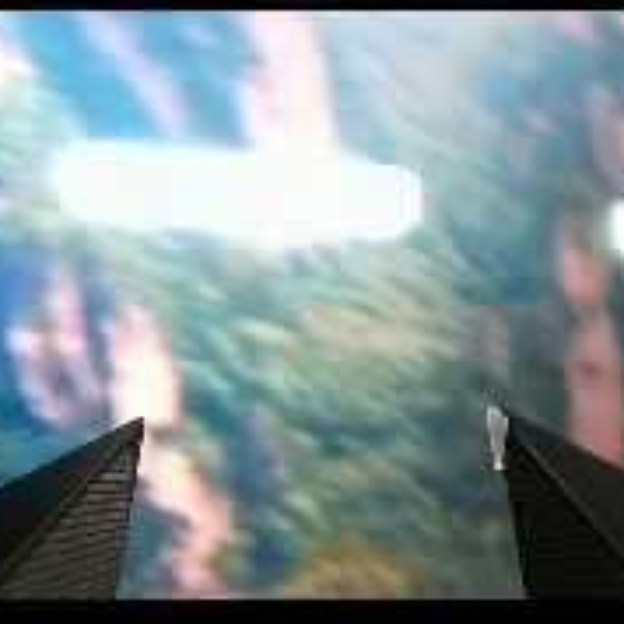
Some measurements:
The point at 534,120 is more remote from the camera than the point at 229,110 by 8.4cm.
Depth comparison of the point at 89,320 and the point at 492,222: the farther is the point at 492,222.
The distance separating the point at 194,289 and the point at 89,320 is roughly 5.6cm.
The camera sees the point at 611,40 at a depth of 55.4cm.
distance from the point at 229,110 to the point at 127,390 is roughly 15.5cm
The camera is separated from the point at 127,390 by 42.2cm.
